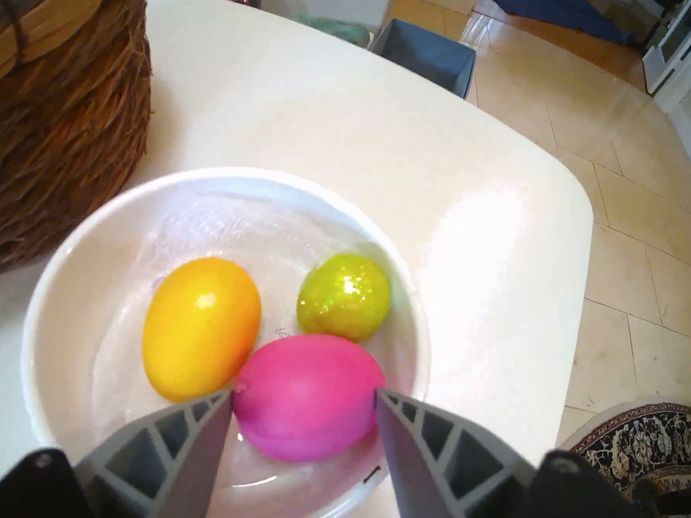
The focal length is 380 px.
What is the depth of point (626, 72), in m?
2.229
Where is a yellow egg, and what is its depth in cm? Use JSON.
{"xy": [201, 328], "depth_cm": 12.6}
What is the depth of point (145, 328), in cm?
13.3
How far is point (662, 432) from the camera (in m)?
1.025
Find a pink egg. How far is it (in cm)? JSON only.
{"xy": [308, 395], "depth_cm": 11.4}
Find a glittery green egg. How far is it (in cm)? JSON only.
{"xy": [343, 296], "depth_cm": 13.8}
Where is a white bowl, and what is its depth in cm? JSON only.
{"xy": [72, 289], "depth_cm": 13.5}
